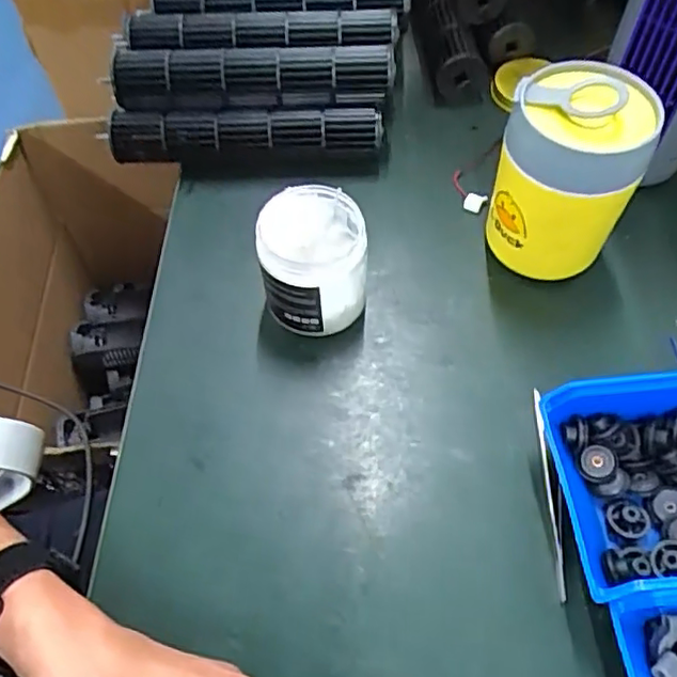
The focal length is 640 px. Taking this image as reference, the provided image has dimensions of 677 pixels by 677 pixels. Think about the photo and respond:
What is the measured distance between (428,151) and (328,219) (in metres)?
0.183

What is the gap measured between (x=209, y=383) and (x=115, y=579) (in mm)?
141

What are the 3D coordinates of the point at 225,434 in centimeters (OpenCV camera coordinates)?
(-7.7, 6.5, 43.3)

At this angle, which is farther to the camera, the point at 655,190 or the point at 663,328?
the point at 655,190

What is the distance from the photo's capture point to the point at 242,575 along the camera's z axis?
1.243 ft

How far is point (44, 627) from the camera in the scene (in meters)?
0.287

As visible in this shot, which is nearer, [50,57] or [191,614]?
[191,614]

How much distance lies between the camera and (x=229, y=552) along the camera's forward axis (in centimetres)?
38.7

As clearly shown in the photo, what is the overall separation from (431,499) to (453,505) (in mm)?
14

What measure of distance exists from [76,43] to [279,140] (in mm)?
840

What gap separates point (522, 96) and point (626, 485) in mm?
257

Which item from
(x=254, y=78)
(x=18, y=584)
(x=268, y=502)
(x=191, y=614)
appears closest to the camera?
(x=18, y=584)

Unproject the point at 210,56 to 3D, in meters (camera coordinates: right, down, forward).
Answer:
(-0.105, -0.231, 0.521)

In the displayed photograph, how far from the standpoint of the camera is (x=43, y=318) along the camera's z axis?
1.010m

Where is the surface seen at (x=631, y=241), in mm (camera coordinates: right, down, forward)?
(236, -78, 512)

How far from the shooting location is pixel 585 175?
397 mm

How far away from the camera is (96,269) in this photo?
3.984 ft

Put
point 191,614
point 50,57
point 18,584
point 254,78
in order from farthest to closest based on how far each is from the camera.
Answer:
point 50,57 → point 254,78 → point 191,614 → point 18,584

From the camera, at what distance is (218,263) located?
1.738 feet

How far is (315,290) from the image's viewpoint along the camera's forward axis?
0.420 metres

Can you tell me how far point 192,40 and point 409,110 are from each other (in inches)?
8.58

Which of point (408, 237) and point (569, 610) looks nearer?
point (569, 610)

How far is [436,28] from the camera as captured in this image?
646 millimetres
